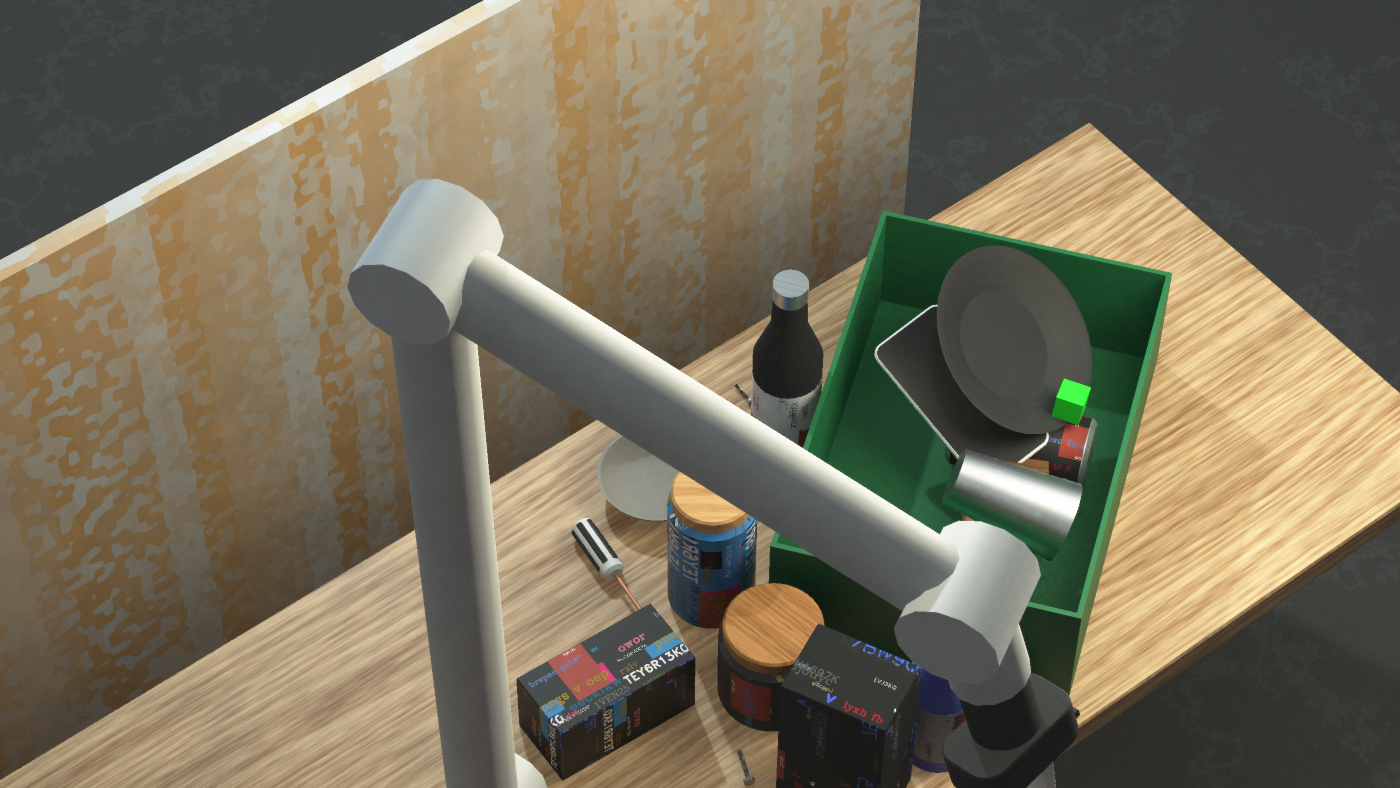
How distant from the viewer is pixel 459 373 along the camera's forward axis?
2.206 m

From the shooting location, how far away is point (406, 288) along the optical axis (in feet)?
6.939

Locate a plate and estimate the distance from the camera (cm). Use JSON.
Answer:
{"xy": [1011, 337], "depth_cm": 298.8}

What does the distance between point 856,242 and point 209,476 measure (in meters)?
0.820

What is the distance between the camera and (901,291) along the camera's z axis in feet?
10.287

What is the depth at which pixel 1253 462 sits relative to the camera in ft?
9.988

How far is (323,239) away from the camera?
121.53 inches

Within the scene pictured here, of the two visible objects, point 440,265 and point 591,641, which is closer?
point 440,265

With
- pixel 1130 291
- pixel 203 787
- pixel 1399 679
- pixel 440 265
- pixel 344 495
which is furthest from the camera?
pixel 1399 679

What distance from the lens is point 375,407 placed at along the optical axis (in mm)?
3311

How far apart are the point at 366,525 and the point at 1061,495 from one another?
0.840 metres

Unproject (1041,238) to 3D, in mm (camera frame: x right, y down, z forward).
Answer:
(315, -144, 3204)

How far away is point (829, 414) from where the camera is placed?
2984 millimetres

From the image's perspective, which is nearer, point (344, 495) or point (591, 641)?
point (591, 641)

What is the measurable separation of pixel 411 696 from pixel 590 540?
208 millimetres

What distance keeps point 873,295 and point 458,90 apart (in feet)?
1.350

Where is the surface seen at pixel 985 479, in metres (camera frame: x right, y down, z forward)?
(0.237, 0.071, 2.879)

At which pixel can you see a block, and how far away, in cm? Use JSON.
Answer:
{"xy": [1071, 401], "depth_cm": 295.1}

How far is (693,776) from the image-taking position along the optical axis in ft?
9.321
